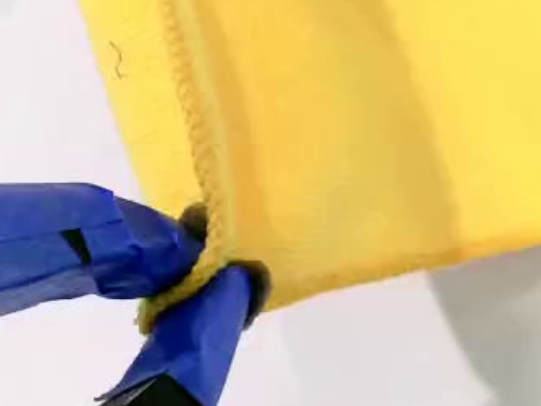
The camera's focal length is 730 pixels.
The estimated depth of the surface at [483, 191] from the camera is 230 mm.
The estimated distance from the surface at [451, 301] to the surface at [485, 287] is 16 mm.
Comparing the surface at [483, 207] and the surface at [504, 395], the smaller distance from the camera belongs to the surface at [483, 207].
Going straight from the surface at [483, 207] to the surface at [504, 395] covers 81 mm.
The segment joining the surface at [504, 46] and the surface at [483, 191] has a length of 49 mm.
Comparing how far the surface at [86, 312] and the surface at [485, 287] are from the camera, the farther is the surface at [86, 312].
